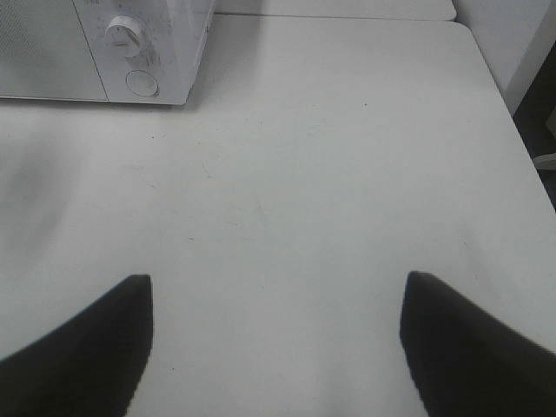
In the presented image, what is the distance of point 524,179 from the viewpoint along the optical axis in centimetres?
47.7

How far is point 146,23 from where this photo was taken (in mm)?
440

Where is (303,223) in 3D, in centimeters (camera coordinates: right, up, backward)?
(2.6, -3.2, -43.2)

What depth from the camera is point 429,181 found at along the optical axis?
473 mm

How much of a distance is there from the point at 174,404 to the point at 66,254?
17.5 centimetres

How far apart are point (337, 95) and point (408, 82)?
0.104 metres

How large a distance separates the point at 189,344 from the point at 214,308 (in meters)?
0.035

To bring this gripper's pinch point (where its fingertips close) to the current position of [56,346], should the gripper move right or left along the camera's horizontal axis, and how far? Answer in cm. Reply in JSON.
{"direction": "left", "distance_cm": 4.1}

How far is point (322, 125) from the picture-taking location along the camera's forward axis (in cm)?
52.7

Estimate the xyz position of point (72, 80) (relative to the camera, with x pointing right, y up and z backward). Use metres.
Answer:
(-0.235, 0.128, -0.501)

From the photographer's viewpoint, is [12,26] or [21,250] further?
[12,26]

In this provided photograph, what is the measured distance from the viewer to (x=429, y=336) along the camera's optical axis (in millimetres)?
104

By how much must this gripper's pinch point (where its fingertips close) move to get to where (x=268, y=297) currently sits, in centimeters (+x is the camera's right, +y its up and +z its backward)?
(-0.8, -6.1, -26.1)

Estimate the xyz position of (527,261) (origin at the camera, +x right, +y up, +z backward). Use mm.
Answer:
(233, -64, -409)

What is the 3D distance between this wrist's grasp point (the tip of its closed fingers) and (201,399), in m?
0.250

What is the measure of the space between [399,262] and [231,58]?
0.374 metres

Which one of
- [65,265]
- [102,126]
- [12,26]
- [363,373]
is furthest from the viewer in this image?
[102,126]

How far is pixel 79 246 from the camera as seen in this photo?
1.358 ft

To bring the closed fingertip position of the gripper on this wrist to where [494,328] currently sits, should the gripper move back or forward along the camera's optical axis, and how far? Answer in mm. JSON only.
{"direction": "back", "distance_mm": 33}

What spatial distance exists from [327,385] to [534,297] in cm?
20.2

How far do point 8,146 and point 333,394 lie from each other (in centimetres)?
43.6

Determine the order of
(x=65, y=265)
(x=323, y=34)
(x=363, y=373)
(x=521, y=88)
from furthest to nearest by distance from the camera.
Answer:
1. (x=323, y=34)
2. (x=521, y=88)
3. (x=65, y=265)
4. (x=363, y=373)

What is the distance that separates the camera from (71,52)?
472 mm

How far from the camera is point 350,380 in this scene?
337mm

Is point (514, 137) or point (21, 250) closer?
point (21, 250)

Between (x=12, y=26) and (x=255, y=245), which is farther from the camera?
(x=12, y=26)

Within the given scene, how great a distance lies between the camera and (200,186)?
462 millimetres
